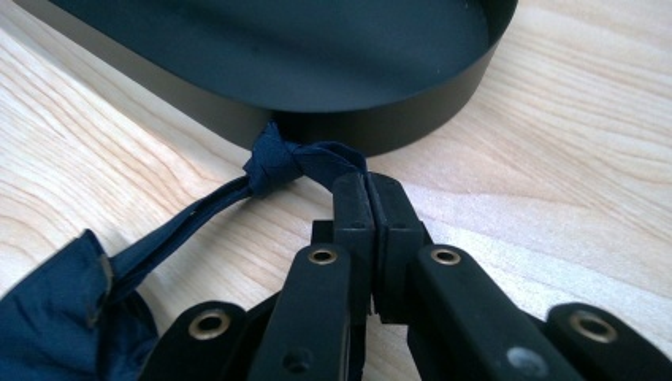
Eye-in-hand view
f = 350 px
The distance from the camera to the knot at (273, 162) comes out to 3.9 in.
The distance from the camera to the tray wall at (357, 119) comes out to 4.3 in.
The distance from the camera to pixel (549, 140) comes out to 5.3 in.
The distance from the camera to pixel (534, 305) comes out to 4.2 in.
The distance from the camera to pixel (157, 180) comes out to 5.1 in.
